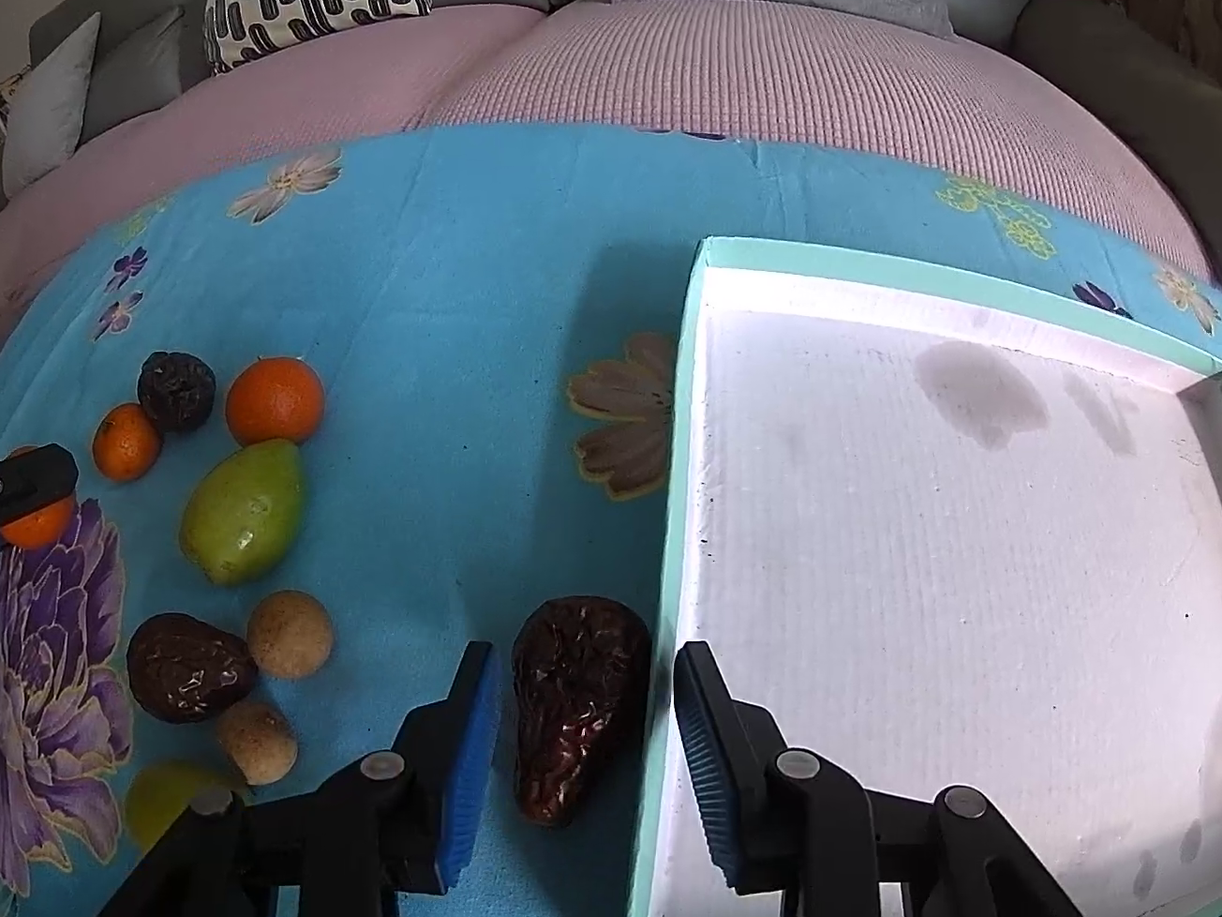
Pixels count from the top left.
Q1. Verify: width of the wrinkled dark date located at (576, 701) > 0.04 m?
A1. no

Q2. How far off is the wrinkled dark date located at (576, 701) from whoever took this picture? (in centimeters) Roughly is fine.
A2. 12 cm

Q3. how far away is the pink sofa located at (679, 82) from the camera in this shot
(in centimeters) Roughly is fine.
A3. 33 cm

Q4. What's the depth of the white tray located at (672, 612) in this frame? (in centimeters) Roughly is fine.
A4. 13 cm

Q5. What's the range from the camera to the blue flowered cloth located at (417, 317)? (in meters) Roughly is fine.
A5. 0.22 m

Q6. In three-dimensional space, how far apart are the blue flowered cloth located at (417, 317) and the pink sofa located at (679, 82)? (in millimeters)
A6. 287 mm

